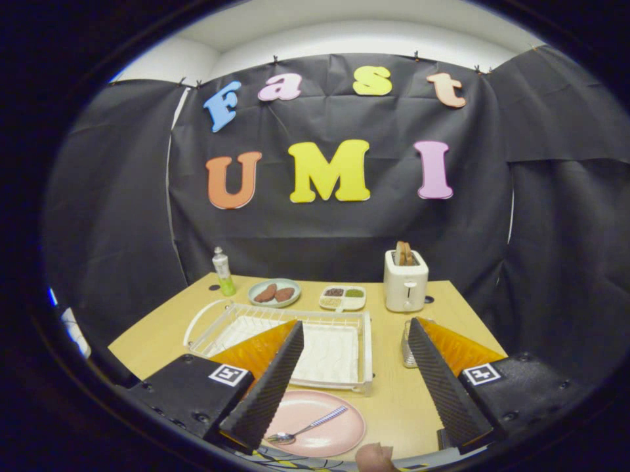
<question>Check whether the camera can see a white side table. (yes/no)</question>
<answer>no</answer>
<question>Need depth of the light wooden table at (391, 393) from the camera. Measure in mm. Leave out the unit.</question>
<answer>271</answer>
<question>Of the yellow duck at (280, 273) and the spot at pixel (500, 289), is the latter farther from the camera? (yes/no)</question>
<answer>not in this picture</answer>
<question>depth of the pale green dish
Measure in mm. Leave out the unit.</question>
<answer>669</answer>
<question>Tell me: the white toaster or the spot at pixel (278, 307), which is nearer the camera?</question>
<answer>white toaster</answer>
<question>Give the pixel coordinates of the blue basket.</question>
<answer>not in view</answer>
